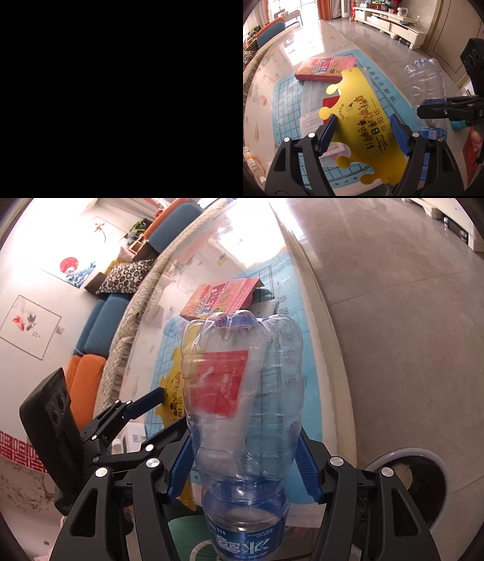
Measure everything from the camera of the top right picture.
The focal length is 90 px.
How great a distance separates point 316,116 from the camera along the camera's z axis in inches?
7.03

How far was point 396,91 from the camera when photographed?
0.724 feet

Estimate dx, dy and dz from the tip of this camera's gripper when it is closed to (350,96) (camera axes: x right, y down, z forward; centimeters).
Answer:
(-1.9, -3.1, 0.2)

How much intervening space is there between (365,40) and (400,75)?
0.83 metres

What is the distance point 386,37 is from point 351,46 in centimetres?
140.8

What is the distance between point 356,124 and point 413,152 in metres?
0.08

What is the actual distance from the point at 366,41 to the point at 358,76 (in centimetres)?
132.9

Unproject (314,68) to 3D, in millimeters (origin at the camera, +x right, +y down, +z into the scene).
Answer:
(-135, -70, 222)

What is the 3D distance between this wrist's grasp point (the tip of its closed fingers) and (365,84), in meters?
0.05

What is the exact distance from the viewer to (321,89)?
0.708ft

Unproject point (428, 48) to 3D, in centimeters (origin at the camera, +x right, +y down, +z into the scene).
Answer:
(107.8, -76.4, 114.0)

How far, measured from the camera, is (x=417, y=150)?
2.12 inches

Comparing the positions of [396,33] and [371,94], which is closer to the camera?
[371,94]

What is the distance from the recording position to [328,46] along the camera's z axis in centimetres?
33.2

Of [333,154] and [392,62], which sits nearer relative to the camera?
[333,154]

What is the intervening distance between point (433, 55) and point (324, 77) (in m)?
1.65

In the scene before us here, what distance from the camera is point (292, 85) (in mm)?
220

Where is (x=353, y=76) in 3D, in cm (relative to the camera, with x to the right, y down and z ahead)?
(-1.8, -2.9, 14.9)

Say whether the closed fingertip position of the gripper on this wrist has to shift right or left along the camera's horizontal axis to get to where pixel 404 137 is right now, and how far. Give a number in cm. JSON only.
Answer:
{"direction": "right", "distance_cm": 3.8}

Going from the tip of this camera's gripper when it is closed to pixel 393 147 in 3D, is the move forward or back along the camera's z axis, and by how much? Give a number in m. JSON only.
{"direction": "back", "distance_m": 0.027}

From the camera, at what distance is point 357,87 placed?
0.453 feet

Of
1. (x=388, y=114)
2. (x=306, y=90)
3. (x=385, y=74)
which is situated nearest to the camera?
(x=388, y=114)

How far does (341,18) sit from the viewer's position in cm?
232.1

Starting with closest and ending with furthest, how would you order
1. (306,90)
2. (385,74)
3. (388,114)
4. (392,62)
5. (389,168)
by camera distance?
1. (389,168)
2. (388,114)
3. (306,90)
4. (385,74)
5. (392,62)

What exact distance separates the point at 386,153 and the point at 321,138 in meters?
0.08

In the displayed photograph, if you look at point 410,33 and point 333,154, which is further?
point 410,33

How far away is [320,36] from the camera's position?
40.3 cm
